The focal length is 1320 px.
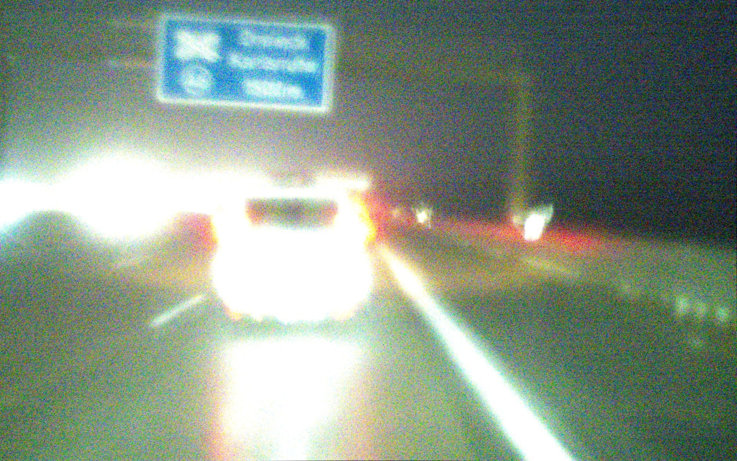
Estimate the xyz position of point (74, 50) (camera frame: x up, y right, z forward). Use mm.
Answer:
(6097, -10208, 46050)

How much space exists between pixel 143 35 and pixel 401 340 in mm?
32684

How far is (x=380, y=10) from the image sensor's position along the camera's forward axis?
1797 inches

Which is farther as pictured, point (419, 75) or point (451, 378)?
point (419, 75)

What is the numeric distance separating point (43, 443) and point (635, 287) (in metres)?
15.9

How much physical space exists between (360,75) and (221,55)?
4.89m

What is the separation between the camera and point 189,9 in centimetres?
4579

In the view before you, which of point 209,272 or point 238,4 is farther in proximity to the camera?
point 238,4

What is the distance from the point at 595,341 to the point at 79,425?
306 inches

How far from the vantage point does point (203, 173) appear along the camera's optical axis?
46.2 metres

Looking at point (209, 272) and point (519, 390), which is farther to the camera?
point (209, 272)

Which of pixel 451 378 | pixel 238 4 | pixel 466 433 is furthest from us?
pixel 238 4

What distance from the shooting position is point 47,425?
9209 mm

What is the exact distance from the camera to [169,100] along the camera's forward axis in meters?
45.9

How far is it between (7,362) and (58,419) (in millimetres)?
3705

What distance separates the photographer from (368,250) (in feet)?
48.7

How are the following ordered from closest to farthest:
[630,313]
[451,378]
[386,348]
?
[451,378], [386,348], [630,313]

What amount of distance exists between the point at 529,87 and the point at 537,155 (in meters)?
2.40

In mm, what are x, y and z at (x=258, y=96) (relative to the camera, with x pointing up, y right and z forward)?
(4487, -3758, 45914)

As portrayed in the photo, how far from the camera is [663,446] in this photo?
8.56 metres

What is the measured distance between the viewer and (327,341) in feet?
48.6

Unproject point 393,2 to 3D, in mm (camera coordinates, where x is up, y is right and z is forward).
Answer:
(7713, 943, 45826)

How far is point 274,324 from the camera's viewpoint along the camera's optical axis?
14.6 m
